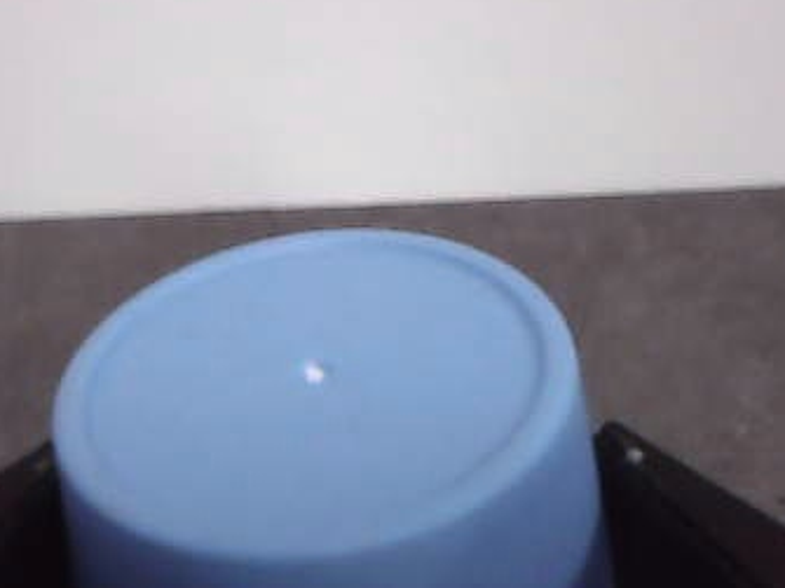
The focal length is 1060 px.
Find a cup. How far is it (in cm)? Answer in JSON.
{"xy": [324, 507], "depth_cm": 9.4}
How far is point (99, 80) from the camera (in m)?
0.60
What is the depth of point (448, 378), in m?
0.10
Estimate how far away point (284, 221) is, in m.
0.65
